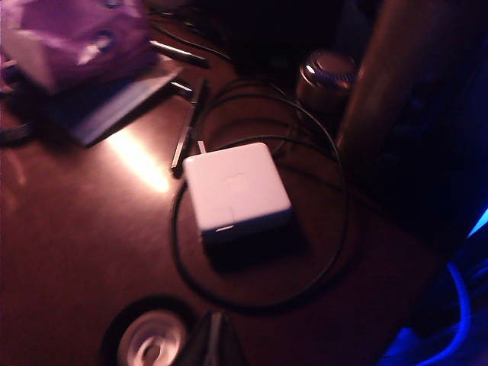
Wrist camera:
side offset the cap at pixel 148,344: Left: 5.3 centimeters
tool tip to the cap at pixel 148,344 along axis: 6.4 centimeters
